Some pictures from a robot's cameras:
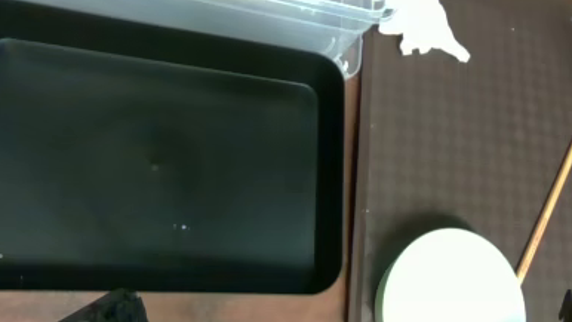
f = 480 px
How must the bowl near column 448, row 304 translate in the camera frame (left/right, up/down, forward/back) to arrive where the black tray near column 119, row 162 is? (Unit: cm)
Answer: Left: 24.7 centimetres, up: 11.6 centimetres, back: 3.7 centimetres.
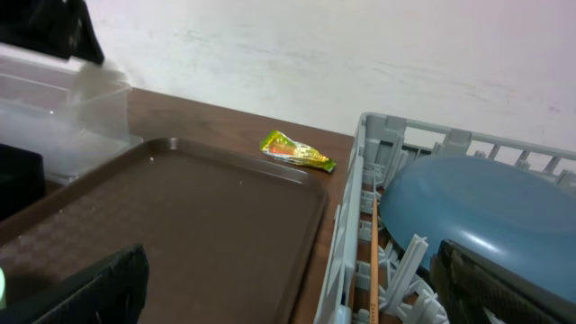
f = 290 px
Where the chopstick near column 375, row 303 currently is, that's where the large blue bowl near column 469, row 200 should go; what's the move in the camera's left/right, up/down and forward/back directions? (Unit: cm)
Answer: Left: 8.9 centimetres, down: 8.5 centimetres, back: 1.3 centimetres.
